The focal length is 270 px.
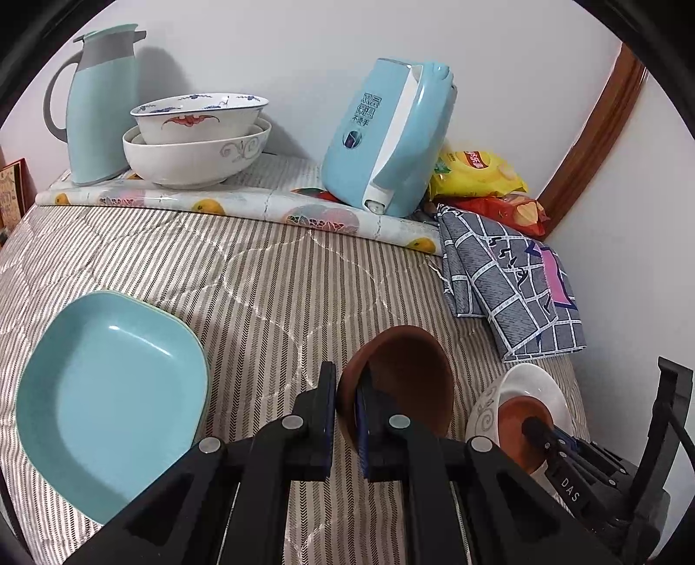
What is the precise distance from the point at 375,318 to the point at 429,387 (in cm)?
11.7

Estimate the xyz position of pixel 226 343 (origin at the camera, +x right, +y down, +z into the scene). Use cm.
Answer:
(-8.8, 3.1, 18.6)

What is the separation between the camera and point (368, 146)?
0.261 m

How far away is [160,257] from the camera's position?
0.686ft

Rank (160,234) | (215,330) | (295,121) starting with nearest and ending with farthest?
1. (215,330)
2. (160,234)
3. (295,121)

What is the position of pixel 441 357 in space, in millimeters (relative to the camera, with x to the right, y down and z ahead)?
(51, 29, 131)

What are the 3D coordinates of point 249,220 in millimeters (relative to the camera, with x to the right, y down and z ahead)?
(-102, -90, 270)

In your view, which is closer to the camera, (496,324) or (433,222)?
(496,324)

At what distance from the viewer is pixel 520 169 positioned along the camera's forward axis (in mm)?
419

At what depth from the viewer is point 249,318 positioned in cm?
20.5

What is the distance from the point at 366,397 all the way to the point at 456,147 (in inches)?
18.82

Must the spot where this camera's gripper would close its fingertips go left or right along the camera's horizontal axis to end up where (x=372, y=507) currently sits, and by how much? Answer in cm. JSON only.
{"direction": "right", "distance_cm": 2.0}

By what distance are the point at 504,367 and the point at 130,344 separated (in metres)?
0.354

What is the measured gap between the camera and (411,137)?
0.652 feet

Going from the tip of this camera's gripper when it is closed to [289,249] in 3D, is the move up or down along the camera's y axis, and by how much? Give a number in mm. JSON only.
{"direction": "up", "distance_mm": 88}

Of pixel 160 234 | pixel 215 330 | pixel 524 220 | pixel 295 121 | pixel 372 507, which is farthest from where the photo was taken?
pixel 295 121

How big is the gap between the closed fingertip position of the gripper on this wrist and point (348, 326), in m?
0.100

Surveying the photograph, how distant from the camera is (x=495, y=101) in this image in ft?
1.015

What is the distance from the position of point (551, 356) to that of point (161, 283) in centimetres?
48.4

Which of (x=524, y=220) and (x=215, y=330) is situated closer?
(x=215, y=330)

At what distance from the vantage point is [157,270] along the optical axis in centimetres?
20.1

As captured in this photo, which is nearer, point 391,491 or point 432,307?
point 391,491

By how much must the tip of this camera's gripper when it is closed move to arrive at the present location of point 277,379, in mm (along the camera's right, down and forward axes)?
(-47, 21, 54)

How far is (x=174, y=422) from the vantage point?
133 millimetres

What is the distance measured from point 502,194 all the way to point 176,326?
44.5 centimetres

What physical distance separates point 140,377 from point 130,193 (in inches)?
8.75

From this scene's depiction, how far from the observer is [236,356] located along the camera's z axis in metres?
0.183
